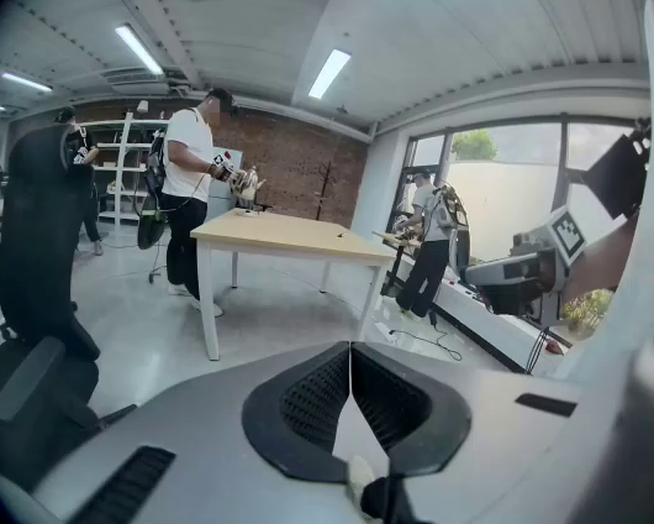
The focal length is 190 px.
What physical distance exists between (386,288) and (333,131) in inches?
127.92

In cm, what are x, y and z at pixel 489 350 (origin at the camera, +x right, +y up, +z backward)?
(153.3, -87.1, -132.3)

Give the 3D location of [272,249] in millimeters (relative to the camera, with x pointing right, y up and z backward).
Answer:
(-224, 52, -750)

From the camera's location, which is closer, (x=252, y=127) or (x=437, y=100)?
(x=437, y=100)

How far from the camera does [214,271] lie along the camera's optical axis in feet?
6.078

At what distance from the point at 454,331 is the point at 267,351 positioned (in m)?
1.793

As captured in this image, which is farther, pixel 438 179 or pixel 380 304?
pixel 438 179

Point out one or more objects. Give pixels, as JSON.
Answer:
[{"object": "table", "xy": [270, 232]}]

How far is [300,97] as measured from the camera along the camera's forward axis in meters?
2.602

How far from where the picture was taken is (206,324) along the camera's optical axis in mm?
811

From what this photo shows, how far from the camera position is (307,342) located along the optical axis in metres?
1.229

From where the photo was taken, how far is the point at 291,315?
4.862 feet

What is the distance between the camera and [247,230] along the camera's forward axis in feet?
2.730

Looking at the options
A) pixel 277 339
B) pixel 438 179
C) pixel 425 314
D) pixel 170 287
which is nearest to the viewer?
pixel 277 339

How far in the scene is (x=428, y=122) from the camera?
2161mm

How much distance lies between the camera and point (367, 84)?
2045 mm

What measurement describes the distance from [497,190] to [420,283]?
1.487 m

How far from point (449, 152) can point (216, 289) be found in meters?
3.373
